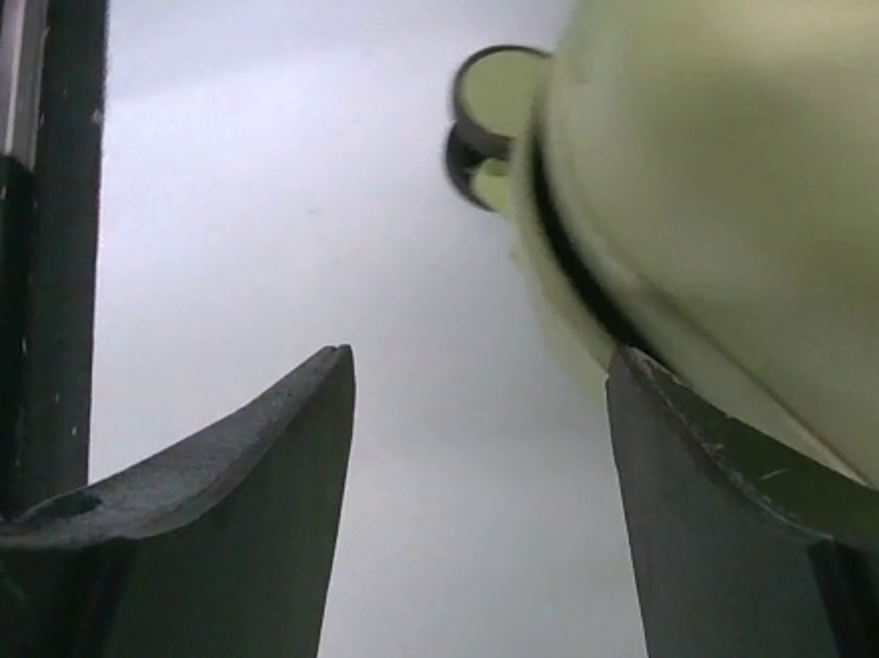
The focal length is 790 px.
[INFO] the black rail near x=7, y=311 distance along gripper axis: 115mm
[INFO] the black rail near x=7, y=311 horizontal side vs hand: left
